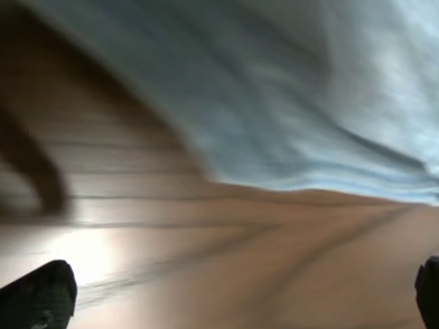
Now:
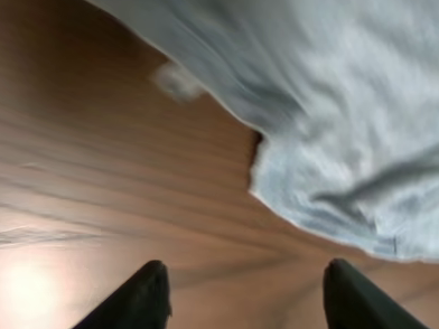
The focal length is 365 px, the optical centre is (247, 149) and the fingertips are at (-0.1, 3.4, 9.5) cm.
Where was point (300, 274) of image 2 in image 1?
[281, 247]
